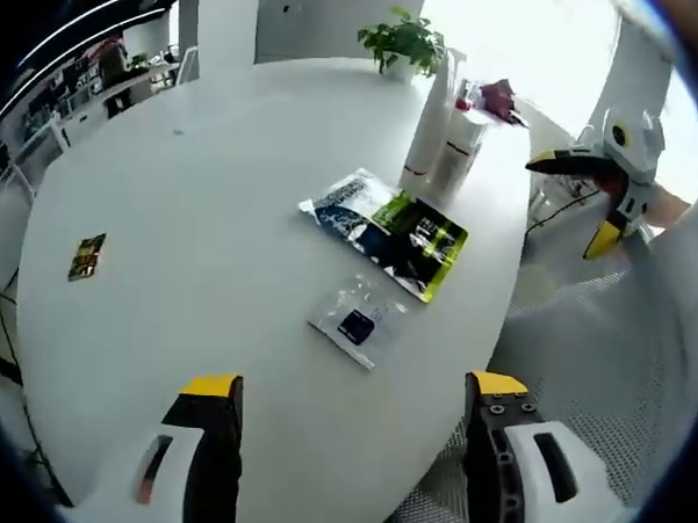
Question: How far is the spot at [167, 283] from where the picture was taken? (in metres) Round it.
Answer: Roughly 0.18 metres

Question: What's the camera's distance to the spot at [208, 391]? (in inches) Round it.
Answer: Roughly 3 inches

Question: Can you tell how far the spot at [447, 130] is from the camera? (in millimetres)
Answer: Roughly 224 millimetres

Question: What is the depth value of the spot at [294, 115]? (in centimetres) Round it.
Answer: Roughly 41 centimetres

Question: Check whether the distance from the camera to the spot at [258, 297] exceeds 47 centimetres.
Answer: No

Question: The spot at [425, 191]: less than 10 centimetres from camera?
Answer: No

